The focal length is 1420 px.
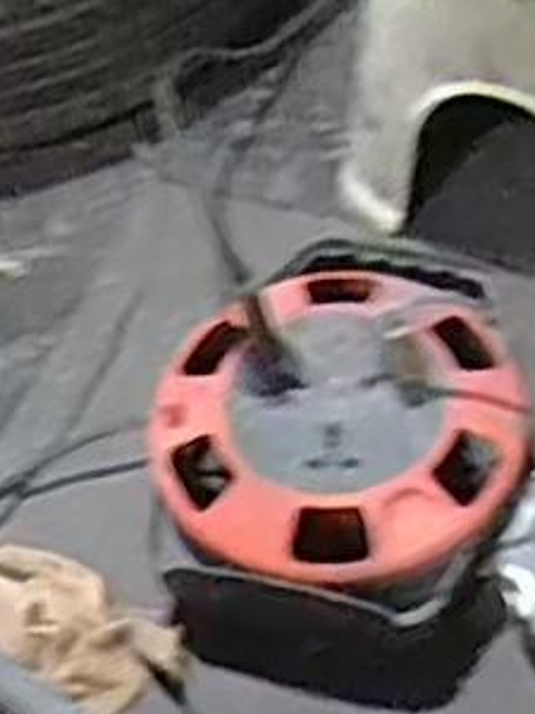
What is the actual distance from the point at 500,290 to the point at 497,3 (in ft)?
0.567

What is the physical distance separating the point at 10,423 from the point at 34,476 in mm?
43

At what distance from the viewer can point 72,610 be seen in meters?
0.759

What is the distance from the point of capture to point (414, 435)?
72.5 centimetres

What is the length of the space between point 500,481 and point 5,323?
0.353m

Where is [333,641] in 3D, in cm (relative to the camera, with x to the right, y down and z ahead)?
(3.5, 15.1, 74.4)

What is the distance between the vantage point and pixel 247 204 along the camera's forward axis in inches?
37.01

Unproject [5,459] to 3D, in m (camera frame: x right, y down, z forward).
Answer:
(-0.153, 0.061, 0.854)

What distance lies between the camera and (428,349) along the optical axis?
2.429 ft

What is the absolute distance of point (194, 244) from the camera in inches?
36.24

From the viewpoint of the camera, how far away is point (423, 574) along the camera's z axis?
0.698 metres

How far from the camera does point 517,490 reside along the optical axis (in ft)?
2.423

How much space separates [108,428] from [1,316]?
12.3cm

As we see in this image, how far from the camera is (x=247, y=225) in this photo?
0.930m

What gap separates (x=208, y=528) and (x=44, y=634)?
10.8 centimetres

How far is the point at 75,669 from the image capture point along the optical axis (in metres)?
0.752

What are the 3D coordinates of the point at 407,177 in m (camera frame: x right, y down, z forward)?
(0.085, -0.108, 0.866)
